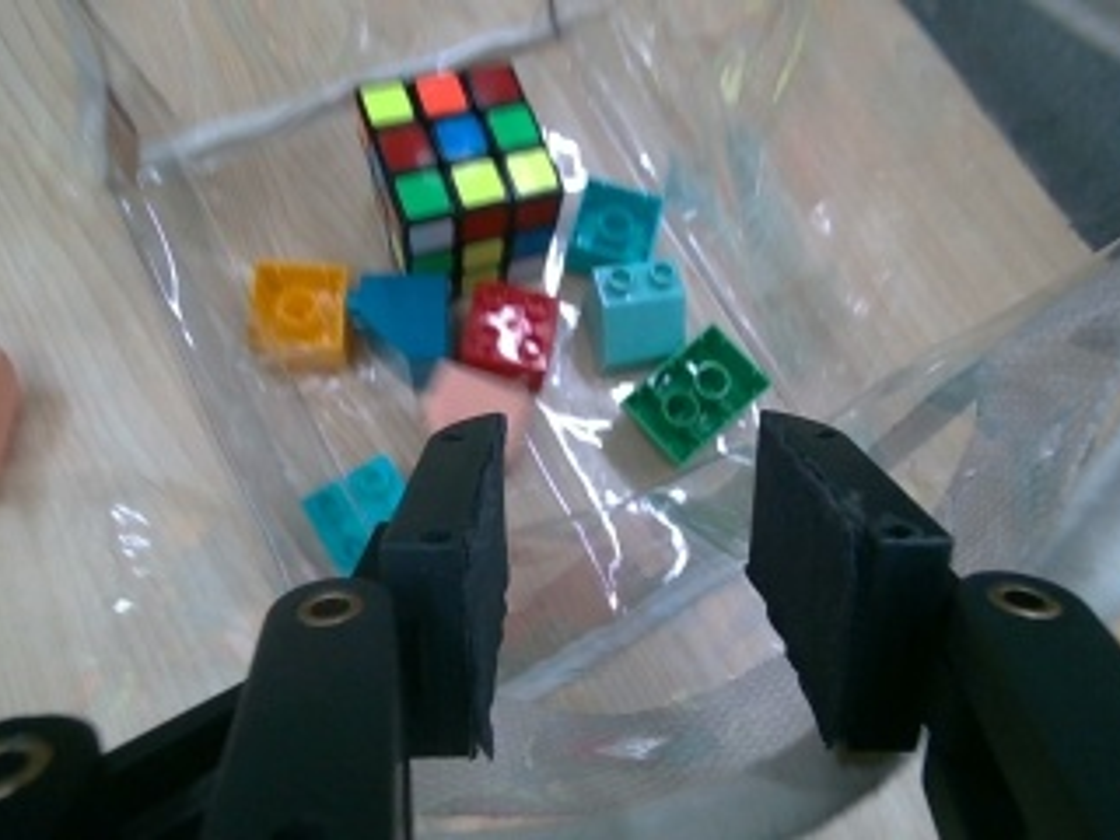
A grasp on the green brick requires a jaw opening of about 3.0 cm.
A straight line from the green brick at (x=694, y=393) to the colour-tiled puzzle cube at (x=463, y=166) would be 11.1 cm long.
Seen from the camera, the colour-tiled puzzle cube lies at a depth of 24.5 cm.
